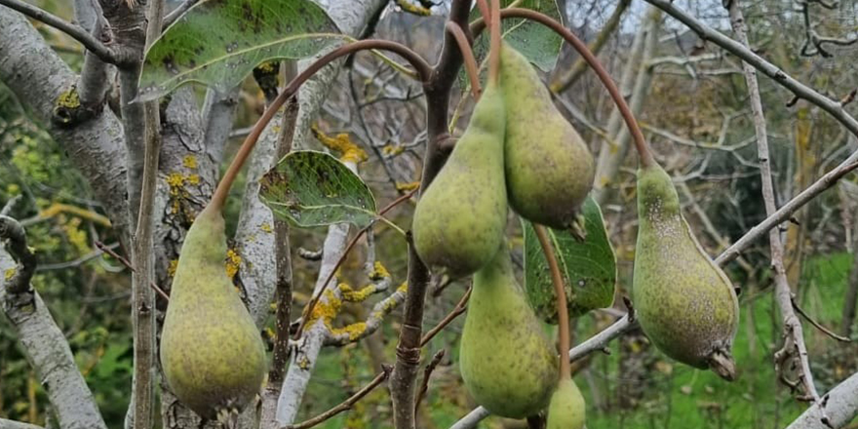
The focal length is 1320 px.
how wide would u say the green pear located at (x=680, y=284) is Answer: 1.5 inches
What is the longest dimension of the pear located at (x=210, y=330)? Answer: 3.4 inches
What's the pear stem located at (x=294, y=88)'s width? Answer: 0.2 inches
How wide is the pear located at (x=210, y=330), for grasping purposes? Answer: 1.5 inches
Which of the pear located at (x=210, y=330) or the green leaf located at (x=573, y=266) is the shorter distance from the camera? Answer: the pear
How far is the pear stem located at (x=294, y=88) from where the picture was taken? Answer: 23.1 inches
please estimate depth for the green pear located at (x=680, y=284) Answer: 22.1 inches
Can you estimate how long the green pear located at (x=680, y=284) is? Answer: 3.9 inches
